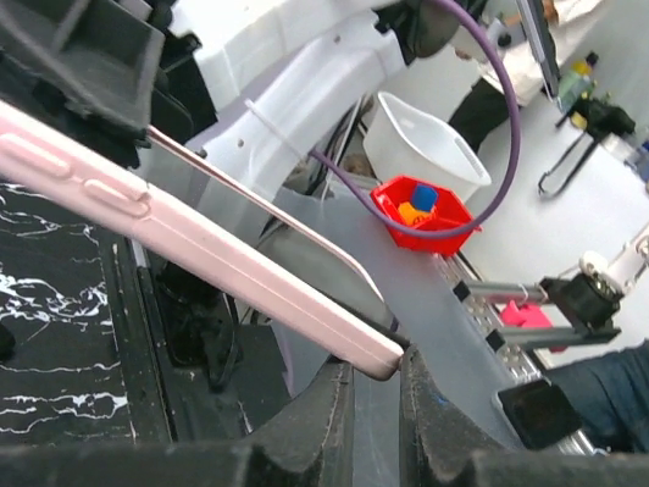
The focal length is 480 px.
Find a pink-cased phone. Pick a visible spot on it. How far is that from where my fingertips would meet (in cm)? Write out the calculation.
Where the fingertips would meet: pixel (375, 355), depth ≈ 14.9 cm
Pink-cased phone: pixel (42, 159), depth ≈ 8.4 cm
Forward = object depth - fingertip depth = 8.4 - 14.9 = -6.5 cm
Right of the fingertips ≈ -5.9 cm
Down from the fingertips ≈ -4.3 cm
Distance = √(forward² + right² + down²) = √((-6.5)² + (-5.9)² + (-4.3)²) = 9.8 cm
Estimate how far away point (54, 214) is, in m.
0.49
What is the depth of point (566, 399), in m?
0.73
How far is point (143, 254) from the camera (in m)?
0.52
